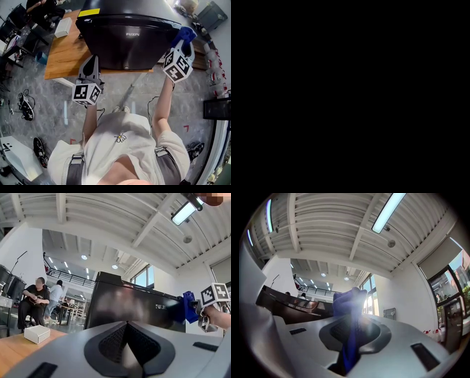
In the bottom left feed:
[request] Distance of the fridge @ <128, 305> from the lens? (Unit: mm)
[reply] About 185 millimetres from the camera.
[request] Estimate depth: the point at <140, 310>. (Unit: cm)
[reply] 18.7 centimetres from the camera.
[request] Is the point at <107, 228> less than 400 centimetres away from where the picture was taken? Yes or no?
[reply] Yes
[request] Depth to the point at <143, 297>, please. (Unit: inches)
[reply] Somewhere near 7.9 inches.
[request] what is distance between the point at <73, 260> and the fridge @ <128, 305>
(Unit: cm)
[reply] approx 627.6 centimetres
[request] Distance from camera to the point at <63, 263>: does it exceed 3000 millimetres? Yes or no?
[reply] Yes
